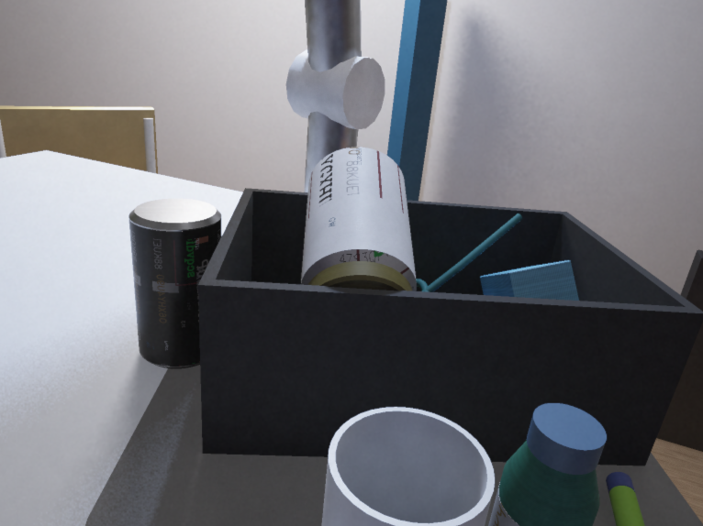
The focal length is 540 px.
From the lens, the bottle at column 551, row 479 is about 223 mm away.
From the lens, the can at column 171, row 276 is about 388 mm away.
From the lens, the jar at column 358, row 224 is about 331 mm away.
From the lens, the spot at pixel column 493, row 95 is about 2560 mm away.
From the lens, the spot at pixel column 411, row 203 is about 486 mm away.
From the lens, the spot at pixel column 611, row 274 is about 411 mm away.
